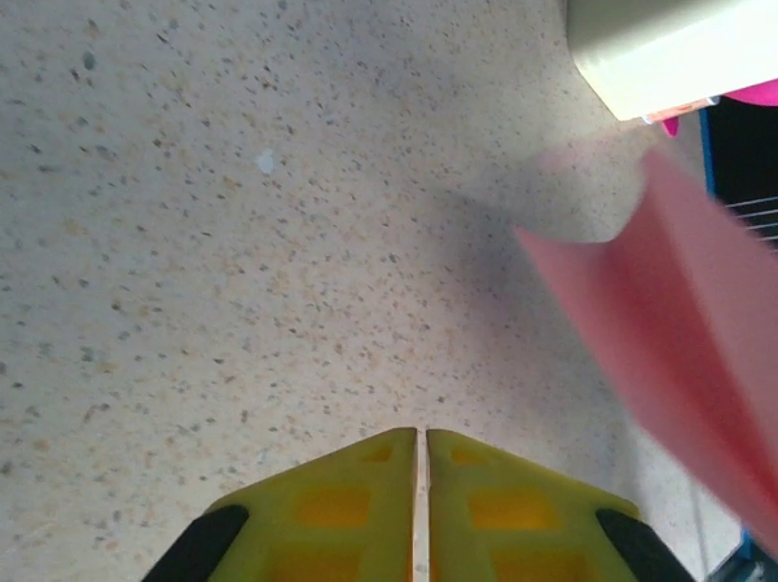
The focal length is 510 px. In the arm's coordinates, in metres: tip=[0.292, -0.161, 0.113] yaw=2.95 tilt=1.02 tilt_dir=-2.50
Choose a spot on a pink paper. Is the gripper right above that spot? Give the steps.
Pink paper: pixel (703, 329)
Where the gripper would land: (186, 421)
Offset right in the image: about 0.168 m
Offset up in the image: about 0.036 m
Image right, in the arm's axes = (cos(yaw), sin(yaw)) = (cos(2.95), sin(2.95)) = (-0.982, 0.190)
Image up, in the arm's axes = (-sin(yaw), cos(yaw)) = (-0.190, -0.982)
Move = offset right * image right + offset up * image up = 0.168 * (-0.982, 0.190) + 0.036 * (-0.190, -0.982) = (-0.172, -0.003) m
Target = tip + move = (0.292, -0.161) + (-0.172, -0.003) = (0.120, -0.164) m
Distance to move = sqrt((-0.172)^2 + (-0.003)^2) = 0.172 m
Lined up (within 0.02 m)? 0.172 >= 0.02, so no
